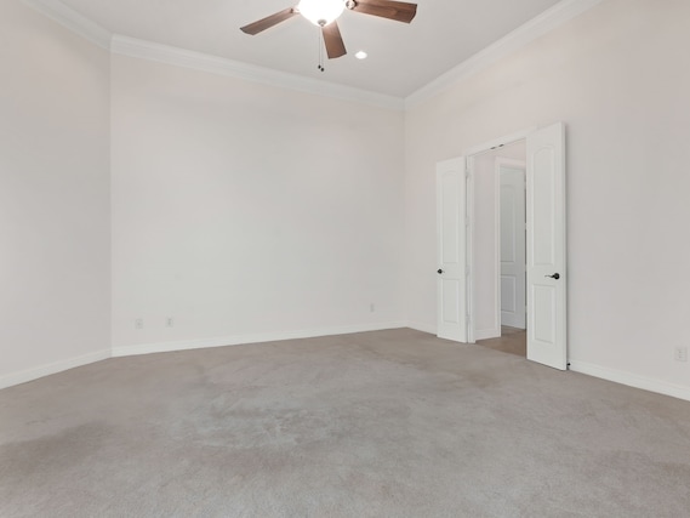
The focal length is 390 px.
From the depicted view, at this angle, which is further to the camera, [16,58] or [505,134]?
[505,134]

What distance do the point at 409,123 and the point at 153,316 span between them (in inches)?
181

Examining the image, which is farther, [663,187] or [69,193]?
[69,193]

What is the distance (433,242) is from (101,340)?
4.34 m

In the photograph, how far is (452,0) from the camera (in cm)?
372

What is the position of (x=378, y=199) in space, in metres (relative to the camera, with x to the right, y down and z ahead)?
(0.52, -0.91, 6.06)

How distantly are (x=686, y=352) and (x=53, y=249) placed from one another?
5541 millimetres

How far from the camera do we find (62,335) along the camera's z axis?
3.87 m

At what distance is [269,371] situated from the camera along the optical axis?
3828 mm

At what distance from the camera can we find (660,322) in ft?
10.6

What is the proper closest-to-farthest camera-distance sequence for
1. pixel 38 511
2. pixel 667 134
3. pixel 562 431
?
1. pixel 38 511
2. pixel 562 431
3. pixel 667 134

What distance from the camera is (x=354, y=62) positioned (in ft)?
16.2

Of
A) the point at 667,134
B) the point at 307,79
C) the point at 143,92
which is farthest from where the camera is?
the point at 307,79

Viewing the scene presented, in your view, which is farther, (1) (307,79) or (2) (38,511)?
(1) (307,79)

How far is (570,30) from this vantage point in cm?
386

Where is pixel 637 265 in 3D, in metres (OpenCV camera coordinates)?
(2.46, 0.05, 3.37)

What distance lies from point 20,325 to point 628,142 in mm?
5557

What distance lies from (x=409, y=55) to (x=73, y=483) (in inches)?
198

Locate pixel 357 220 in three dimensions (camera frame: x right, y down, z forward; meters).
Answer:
(0.18, -0.58, 5.87)

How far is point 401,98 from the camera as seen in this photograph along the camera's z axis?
6.17 meters

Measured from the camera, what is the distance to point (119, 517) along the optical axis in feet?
5.44

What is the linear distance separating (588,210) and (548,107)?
46.6 inches

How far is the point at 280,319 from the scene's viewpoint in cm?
530
